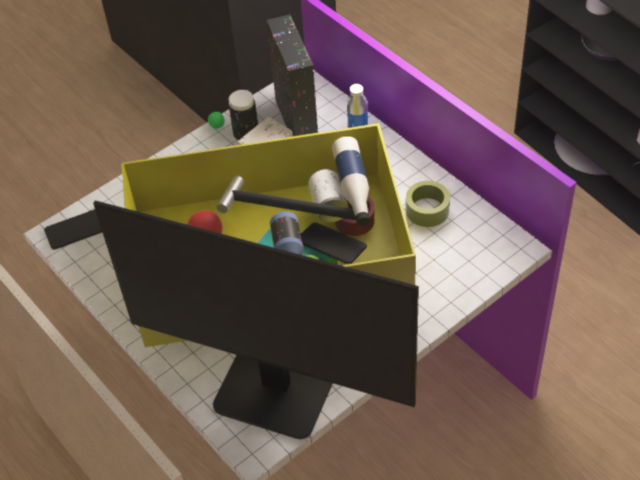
d(the jar seen at 242,113, the spot at 116,125) (m)	1.20
the spot at 110,167 camera range (m)	3.67
depth to the jar seen at 242,113 (m)	2.71
the hammer seen at 278,202 depth from viewpoint (m)	2.49
range to the bottle seen at 352,177 (m)	2.45
the spot at 83,365 depth from viewpoint (m)	2.11
less depth (the spot at 251,131 vs the spot at 116,125)	spot at 251,131
